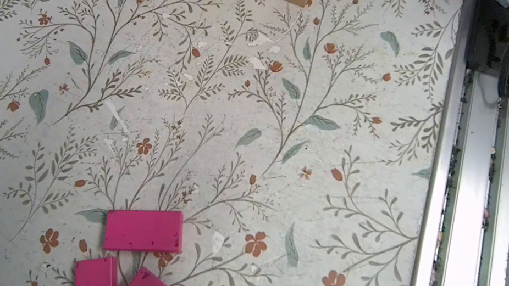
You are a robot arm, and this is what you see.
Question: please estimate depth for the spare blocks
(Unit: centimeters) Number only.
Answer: 28.8

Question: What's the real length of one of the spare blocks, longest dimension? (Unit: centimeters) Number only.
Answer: 6.1

